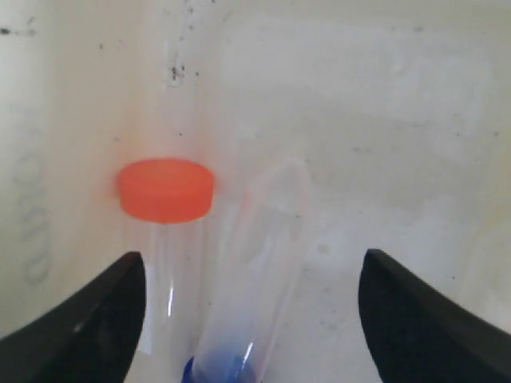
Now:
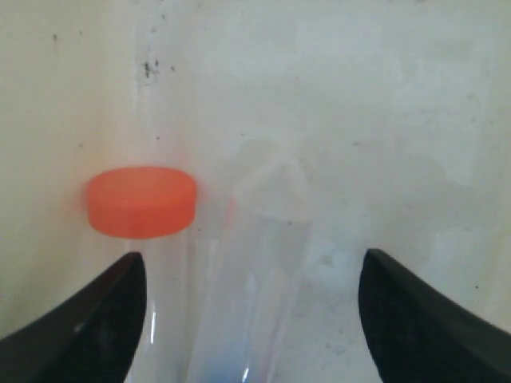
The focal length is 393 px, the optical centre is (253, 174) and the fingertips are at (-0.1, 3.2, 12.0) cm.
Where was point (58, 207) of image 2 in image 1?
[95, 191]
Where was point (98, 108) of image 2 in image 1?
[131, 105]
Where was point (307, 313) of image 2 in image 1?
[305, 294]
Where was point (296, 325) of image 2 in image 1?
[295, 303]
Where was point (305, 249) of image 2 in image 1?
[306, 238]
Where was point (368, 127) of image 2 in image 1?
[368, 135]
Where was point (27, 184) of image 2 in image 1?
[73, 171]
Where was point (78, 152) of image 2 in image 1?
[113, 145]
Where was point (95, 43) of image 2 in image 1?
[131, 49]
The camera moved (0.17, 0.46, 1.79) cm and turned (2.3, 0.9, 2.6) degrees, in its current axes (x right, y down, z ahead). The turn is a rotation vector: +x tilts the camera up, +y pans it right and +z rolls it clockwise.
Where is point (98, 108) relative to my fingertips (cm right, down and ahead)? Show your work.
Same point in image 1: (131, 105)
Lens distortion: small
Without the rotation = (131, 105) rotated by (-2.3, -0.9, -2.6) degrees = (122, 127)
Disparity in x = 122 - 98 = 24 px
Pixels from centre = 122 - 253 = -131 px
Depth = (focal length × move right - pixels from centre × move ahead) / disparity = (393 × 0.17 - (-131) × 1.79) / 24 = (66.81 - (-234.49)) / 24 = 301.3 / 24 = 12.6 cm
Right of the camera = (x - centre x) × depth / focal length = (98 - 253) × 12.6 / 393 = -5.0 cm
Down from the camera = (y - centre y) × depth / focal length = (108 - 174) × 12.6 / 393 = -2.1 cm
Offset = (right, down, depth) - fingertips = (-5.0, -2.1, 12.6) - (-0.1, 3.2, 12.0) = (-4.9, -5.3, 0.6) cm
Is that point where the fingertips would close? no
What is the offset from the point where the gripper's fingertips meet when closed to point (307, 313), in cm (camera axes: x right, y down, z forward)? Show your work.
Same point in image 1: (305, 294)
Lens distortion: small
Without the rotation = (305, 294) rotated by (-2.3, -0.9, -2.6) degrees = (305, 309)
Disparity in y = 309 - 313 = -4 px, too small to triangulate
Depth by eye ≈ 14.1 cm
Right of the camera = (x - centre x) × depth / focal length = (307 - 253) × 14.1 / 393 = 1.9 cm
Down from the camera = (y - centre y) × depth / focal length = (313 - 174) × 14.1 / 393 = 5.0 cm
Offset = (right, down, depth) - fingertips = (1.9, 5.0, 14.1) - (-0.1, 3.2, 12.0) = (2.0, 1.8, 2.1) cm
Is that point where the fingertips would close? no
